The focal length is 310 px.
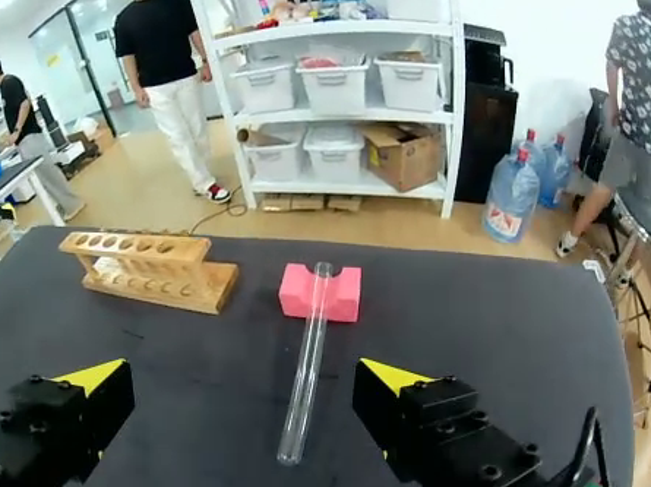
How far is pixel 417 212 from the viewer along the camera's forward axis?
1.675 m

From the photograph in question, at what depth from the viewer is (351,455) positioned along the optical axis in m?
0.213

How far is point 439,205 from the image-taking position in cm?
171.8

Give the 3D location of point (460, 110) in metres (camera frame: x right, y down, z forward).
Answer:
(0.653, -0.602, 1.245)

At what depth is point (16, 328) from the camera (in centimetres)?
28.7

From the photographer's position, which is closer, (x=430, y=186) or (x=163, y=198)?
(x=430, y=186)

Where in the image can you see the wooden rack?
(152, 271)

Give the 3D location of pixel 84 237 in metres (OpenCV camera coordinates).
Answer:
(-0.318, -0.011, 0.321)

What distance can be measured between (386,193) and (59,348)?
1.539m

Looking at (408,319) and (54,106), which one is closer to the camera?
(408,319)

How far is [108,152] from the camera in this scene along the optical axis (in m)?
3.058

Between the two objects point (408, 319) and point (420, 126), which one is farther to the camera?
point (420, 126)

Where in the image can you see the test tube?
[305,360]

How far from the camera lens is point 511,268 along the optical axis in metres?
0.357

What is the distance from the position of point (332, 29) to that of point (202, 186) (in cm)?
127.2

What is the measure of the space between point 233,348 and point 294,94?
4.505ft

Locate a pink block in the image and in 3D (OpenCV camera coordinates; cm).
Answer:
(345, 299), at (2.0, 5.2, 29.3)

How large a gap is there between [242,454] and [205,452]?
33 millimetres

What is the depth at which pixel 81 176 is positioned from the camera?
265.2 cm

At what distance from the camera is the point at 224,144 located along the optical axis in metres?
2.668
